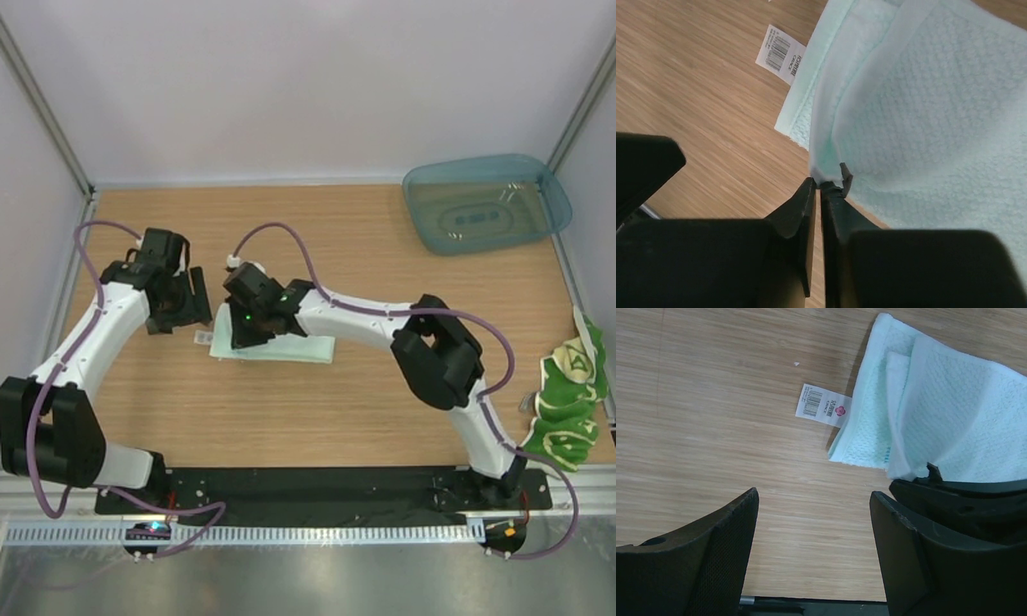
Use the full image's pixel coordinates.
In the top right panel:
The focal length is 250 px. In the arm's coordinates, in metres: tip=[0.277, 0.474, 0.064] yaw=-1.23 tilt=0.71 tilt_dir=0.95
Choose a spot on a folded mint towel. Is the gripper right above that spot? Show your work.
Folded mint towel: at (924, 115)
Spot straight below the gripper: (833, 170)
Offset right in the image ~ 0.053 m
Offset up in the image ~ 0.041 m
Image right, in the arm's axes = (cos(yaw), sin(yaw)) = (cos(-1.23), sin(-1.23)) = (0.334, -0.942)
Image up, in the arm's axes = (-sin(yaw), cos(yaw)) = (0.942, 0.334)
Move = offset right * image right + offset up * image up = 0.053 * (0.334, -0.942) + 0.041 * (0.942, 0.334) = (0.056, -0.036) m
New position = tip + move = (0.277, 0.474) + (0.056, -0.036) = (0.333, 0.438) m
Length of the move = sqrt(0.056**2 + (-0.036)**2) = 0.067 m
Lined up (within 0.02 m)? 0.067 >= 0.02, so no
